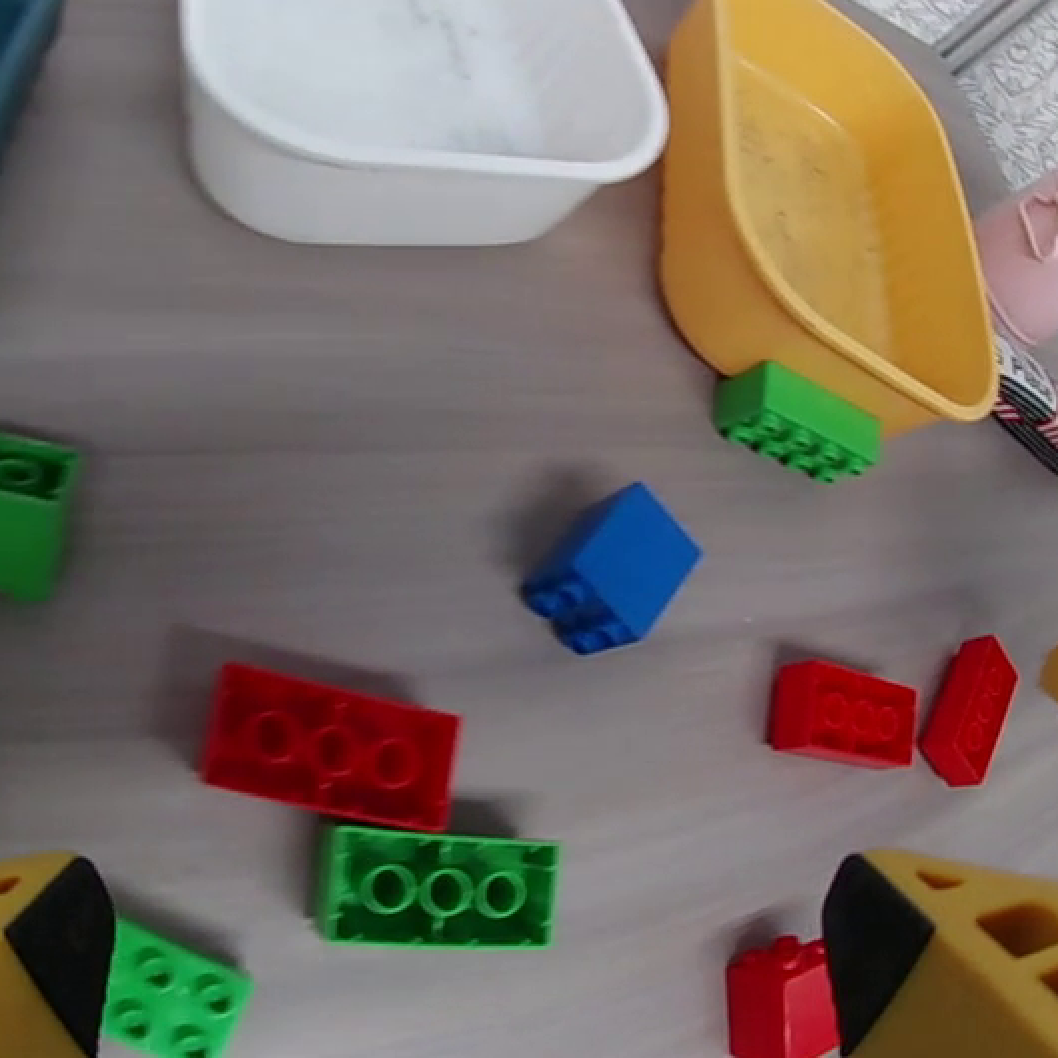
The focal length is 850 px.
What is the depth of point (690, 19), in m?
0.34
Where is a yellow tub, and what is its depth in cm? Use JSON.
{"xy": [816, 211], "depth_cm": 37.9}
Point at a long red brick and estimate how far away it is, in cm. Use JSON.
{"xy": [329, 744], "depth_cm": 21.0}
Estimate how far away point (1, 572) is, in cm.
19.2
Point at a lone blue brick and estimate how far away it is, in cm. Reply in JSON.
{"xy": [612, 566], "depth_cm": 24.3}
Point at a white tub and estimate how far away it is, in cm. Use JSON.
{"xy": [415, 51], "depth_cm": 31.9}
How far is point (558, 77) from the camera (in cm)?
29.8
